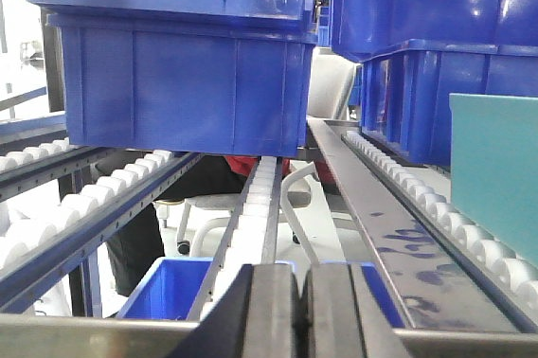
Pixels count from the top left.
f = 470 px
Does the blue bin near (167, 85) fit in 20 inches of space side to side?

yes

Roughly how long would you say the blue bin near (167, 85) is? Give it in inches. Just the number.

12.6

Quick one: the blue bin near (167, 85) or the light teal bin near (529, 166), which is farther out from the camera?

blue bin

